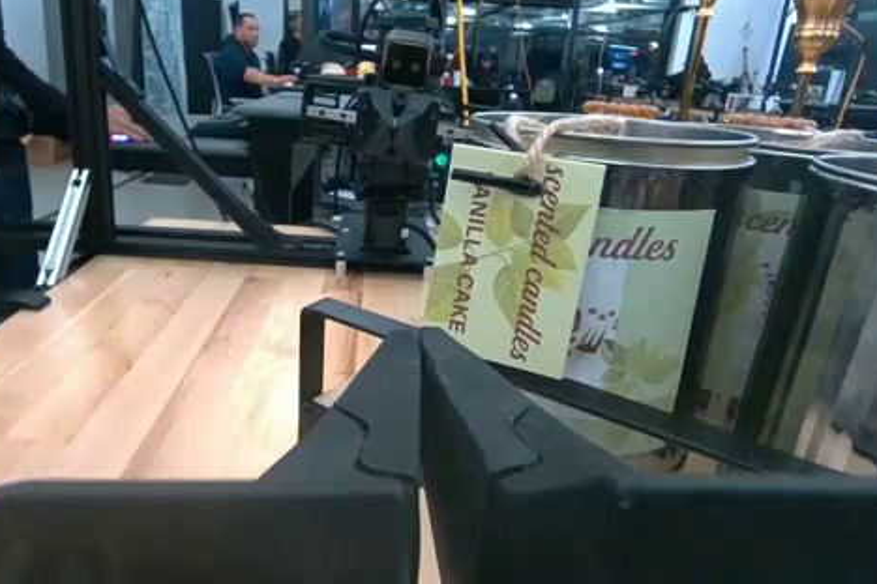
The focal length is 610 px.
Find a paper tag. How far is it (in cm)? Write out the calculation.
Location: (516, 238)
Edge pixels: (439, 243), (584, 273)
Size in pixels = sqrt((584 - 439)**2 + (273 - 243)**2) = 148 px
True size ~ 3.4 cm
Depth = focal length * true size / size in pixels = 610 * 3.4 / 148 = 14.0 cm
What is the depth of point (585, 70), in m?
4.77
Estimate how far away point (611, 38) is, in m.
4.71
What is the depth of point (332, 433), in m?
0.07
